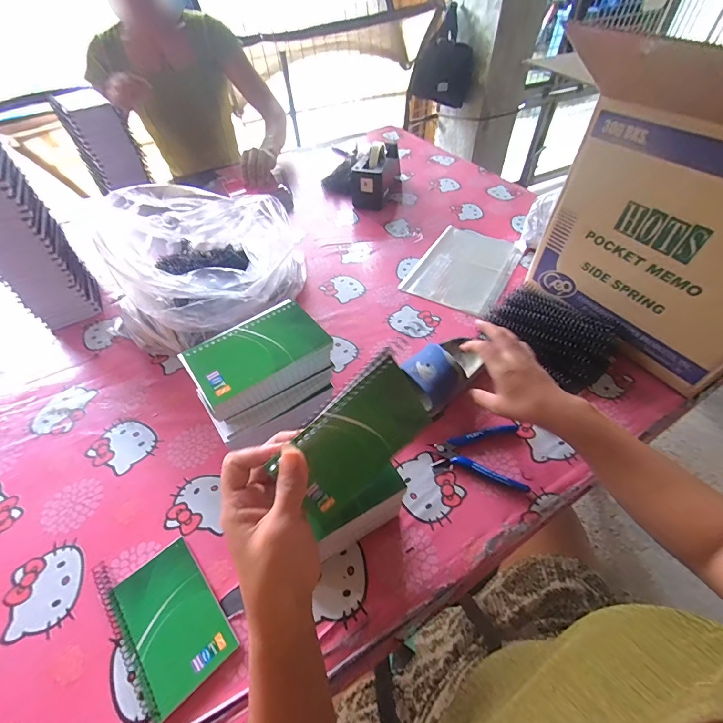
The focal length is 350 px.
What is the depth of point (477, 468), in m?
0.438
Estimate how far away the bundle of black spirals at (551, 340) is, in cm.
54.2
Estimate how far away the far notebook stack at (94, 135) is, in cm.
78.5
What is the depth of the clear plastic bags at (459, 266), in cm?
70.4
